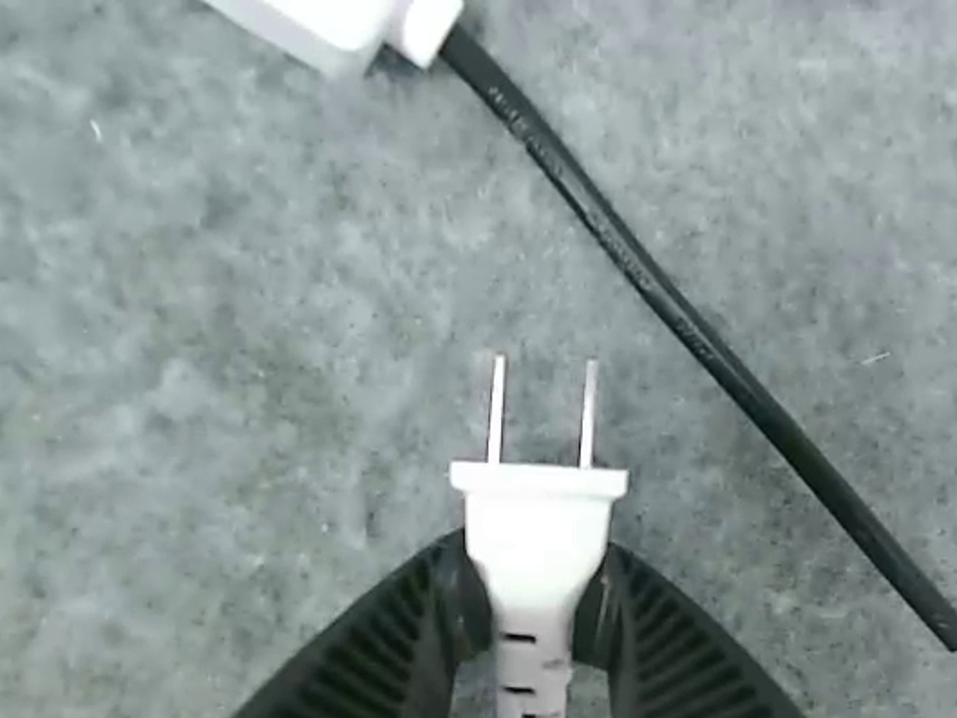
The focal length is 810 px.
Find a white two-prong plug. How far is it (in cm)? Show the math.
Pixel: (538, 532)
Endpoints: (471, 559), (609, 532)
Size in pixels = sqrt((609 - 471)**2 + (559 - 532)**2) = 141 px
Physical size ~ 2.0 cm
Depth = focal length * physical size / size in pixels = 810 * 2.0 / 141 = 11.5 cm
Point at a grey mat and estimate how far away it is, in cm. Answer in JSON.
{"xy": [934, 217], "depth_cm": 15.8}
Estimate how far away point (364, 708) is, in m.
0.089
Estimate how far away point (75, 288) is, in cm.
11.7
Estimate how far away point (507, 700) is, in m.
0.123
